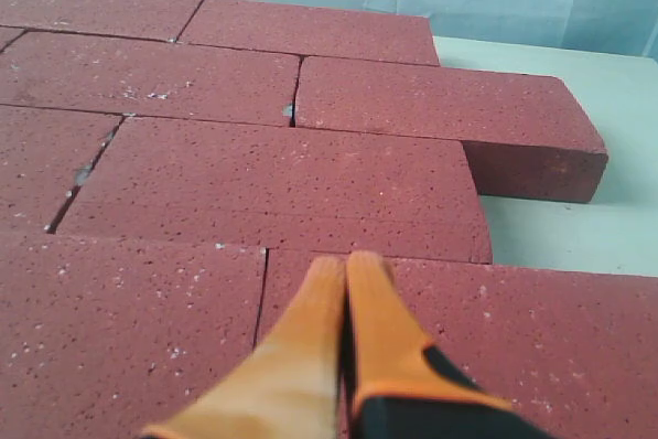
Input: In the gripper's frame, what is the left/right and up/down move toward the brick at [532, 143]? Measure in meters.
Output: It's 0.138 m right and 0.064 m down in the gripper's frame.
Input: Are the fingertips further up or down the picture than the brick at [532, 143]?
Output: The fingertips are further down in the picture.
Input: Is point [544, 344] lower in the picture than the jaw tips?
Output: Yes.
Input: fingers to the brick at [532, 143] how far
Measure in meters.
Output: That's about 0.316 m.
